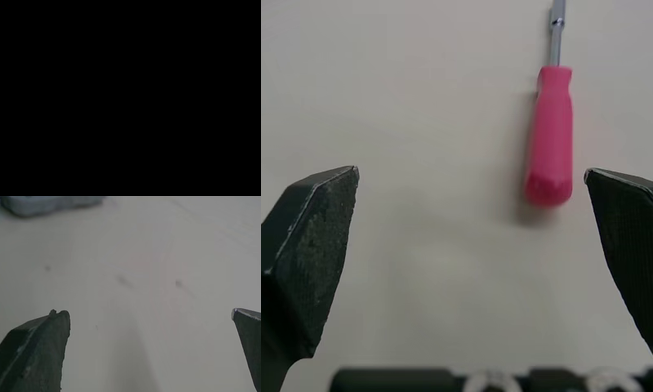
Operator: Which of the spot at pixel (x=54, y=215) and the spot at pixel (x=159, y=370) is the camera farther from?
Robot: spot at pixel (x=54, y=215)
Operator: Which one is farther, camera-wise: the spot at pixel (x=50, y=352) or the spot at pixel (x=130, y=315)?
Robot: spot at pixel (x=130, y=315)
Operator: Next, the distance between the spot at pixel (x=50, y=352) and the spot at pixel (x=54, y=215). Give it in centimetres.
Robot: 20.2
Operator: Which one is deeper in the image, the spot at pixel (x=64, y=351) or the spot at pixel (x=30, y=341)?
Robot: spot at pixel (x=64, y=351)
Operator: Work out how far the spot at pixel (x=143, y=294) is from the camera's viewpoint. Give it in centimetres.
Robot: 19.2
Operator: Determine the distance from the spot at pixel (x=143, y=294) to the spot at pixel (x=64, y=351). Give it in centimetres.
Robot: 10.6
